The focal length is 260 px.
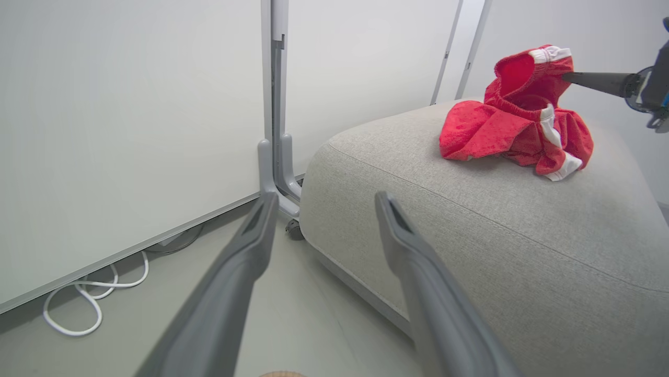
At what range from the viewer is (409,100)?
1.28m

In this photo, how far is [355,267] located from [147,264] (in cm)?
49.5

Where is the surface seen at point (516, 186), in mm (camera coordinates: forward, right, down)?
(335, 243, 5)

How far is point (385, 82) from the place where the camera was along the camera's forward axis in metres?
1.04

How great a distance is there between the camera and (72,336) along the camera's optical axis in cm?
43.2

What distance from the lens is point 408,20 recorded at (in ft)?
3.20

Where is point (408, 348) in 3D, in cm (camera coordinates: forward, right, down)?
(48.4, 14.3, 32.3)

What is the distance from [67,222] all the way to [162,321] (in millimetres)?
251

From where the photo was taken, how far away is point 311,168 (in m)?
0.50

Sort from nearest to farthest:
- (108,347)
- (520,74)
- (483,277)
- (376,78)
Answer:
(483,277), (520,74), (108,347), (376,78)

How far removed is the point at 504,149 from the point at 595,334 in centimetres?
22.1

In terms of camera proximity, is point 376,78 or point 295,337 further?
point 376,78

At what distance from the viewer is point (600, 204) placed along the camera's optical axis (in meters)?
0.31

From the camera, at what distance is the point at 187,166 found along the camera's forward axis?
561 mm

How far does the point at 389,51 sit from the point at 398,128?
0.62 meters

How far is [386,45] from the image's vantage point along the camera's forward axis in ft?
3.08

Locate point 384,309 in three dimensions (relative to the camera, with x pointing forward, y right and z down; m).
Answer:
(0.455, 0.090, 0.229)

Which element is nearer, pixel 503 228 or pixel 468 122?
pixel 503 228

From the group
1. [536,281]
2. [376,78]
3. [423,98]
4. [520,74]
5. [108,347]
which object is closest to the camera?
[536,281]

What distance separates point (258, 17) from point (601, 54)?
1.21m

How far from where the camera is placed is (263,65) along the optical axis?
23.76 inches

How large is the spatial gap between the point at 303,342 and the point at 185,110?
1.694ft

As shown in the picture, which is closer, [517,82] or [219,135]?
[517,82]
